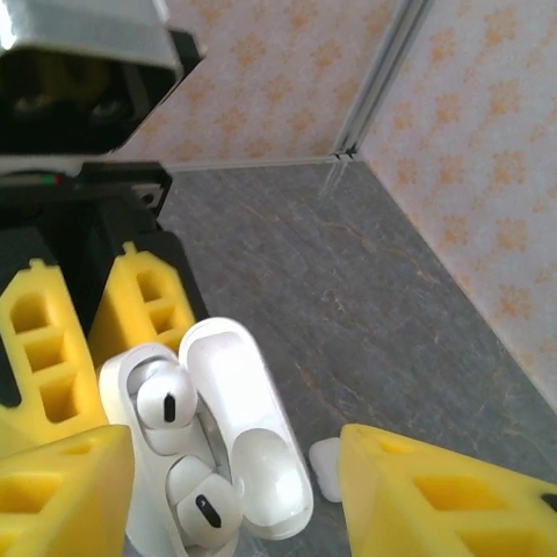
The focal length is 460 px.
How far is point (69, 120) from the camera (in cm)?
10.5
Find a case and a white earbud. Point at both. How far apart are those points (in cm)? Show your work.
Case: at (239, 434), depth ≈ 11.9 cm
White earbud: at (205, 504), depth ≈ 11.1 cm
Difference in the image plane ≈ 1.6 cm
Depth difference = 11.9 − 11.1 = 0.8 cm
Straight-line distance = √(difference in the image plane² + depth difference²) = √(1.6² + 0.8²) = 1.8 cm
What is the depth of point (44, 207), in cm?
13.5
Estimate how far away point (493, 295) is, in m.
0.668
